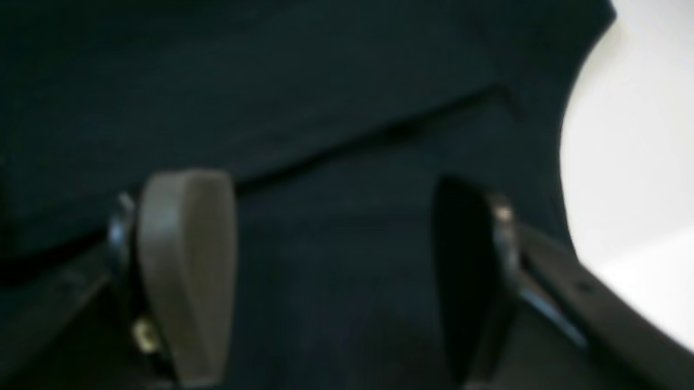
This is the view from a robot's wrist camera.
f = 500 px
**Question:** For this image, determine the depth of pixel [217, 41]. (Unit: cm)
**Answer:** 20.4

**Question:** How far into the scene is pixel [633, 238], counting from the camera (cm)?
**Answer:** 19.7

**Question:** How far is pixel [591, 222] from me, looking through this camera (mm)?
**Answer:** 198

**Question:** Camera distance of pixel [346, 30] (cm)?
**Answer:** 21.0

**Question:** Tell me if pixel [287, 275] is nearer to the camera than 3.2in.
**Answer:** Nope

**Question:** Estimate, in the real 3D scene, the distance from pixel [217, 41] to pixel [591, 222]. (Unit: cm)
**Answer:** 16.3

